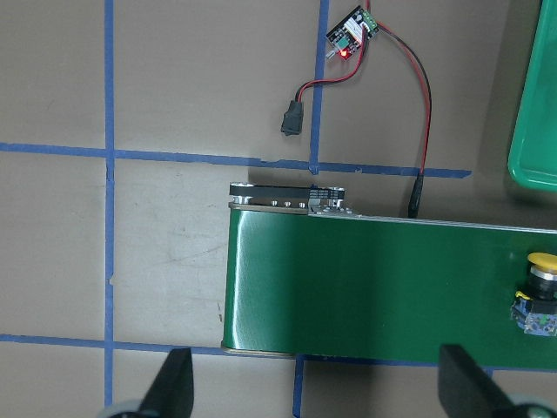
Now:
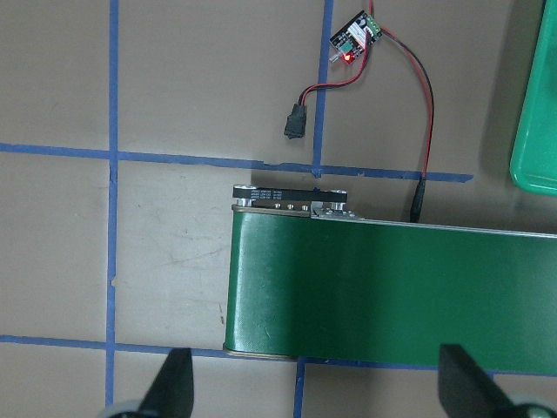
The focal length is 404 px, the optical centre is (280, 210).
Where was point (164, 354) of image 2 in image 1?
[164, 353]
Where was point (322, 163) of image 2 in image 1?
[319, 160]
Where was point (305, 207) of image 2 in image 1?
[302, 204]
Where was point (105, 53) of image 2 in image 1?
[101, 51]
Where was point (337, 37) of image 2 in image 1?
[333, 33]
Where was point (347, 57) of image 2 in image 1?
[344, 53]
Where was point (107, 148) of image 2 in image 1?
[104, 146]
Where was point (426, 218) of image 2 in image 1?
[424, 214]
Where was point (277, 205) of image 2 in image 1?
[274, 203]
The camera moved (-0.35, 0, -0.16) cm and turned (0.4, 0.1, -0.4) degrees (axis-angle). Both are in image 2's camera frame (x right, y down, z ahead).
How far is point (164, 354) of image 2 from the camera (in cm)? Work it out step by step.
Match in image 1: (164, 353)
Lens distortion: small
Corrected for the turn = (164, 353) rotated by (-0.4, -0.1, 0.4) degrees = (162, 355)
Disparity in x = 162 − 164 = -2 px, too small to triangulate
Estimated depth ≈ 50.5 cm
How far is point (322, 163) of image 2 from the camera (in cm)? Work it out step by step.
Match in image 1: (319, 160)
Lens distortion: small
Corrected for the turn = (319, 160) rotated by (-0.4, -0.1, 0.4) degrees = (319, 163)
Disparity in x = 319 − 322 = -3 px, too small to triangulate
Estimated depth ≈ 47.2 cm
